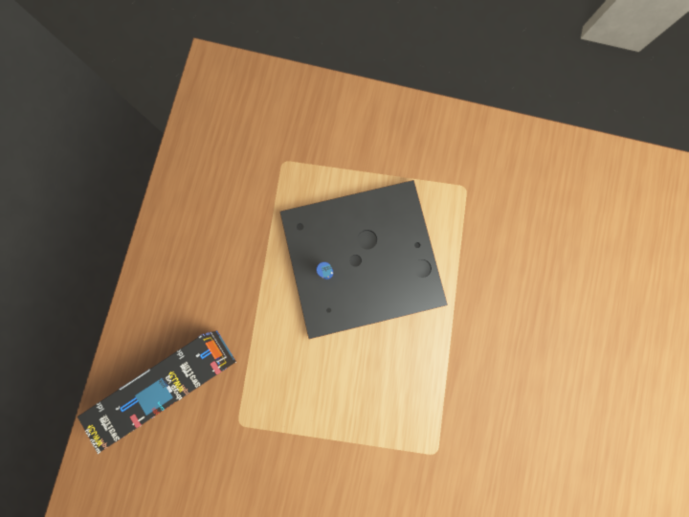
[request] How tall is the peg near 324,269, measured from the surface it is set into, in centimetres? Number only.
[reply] 4.5
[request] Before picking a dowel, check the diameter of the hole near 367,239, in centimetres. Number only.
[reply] 2.2
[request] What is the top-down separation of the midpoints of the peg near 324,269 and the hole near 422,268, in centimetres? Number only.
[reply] 10.3
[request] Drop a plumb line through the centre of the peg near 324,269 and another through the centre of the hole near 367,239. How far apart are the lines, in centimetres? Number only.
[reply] 5.7
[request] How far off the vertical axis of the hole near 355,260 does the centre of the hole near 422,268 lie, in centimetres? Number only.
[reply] 7.3
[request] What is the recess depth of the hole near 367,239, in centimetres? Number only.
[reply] 0.6
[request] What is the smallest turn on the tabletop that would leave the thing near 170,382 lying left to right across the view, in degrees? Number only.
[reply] 34
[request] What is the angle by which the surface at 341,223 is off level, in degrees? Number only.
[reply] 0
